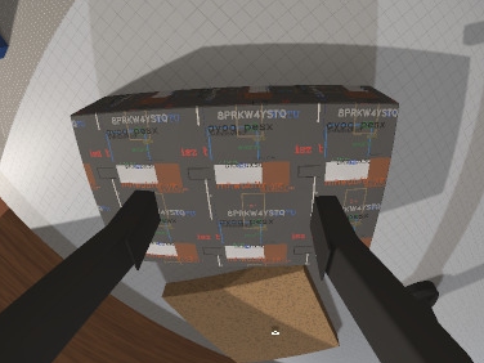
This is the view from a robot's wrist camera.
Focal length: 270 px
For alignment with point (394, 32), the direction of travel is right.
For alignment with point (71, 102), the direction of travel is left.
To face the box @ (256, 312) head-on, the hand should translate 8 mm right and 240 mm down.
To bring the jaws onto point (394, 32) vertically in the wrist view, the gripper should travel 74 mm up.
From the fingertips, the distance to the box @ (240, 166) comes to 69 mm.
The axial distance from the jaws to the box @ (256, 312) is 95 mm.
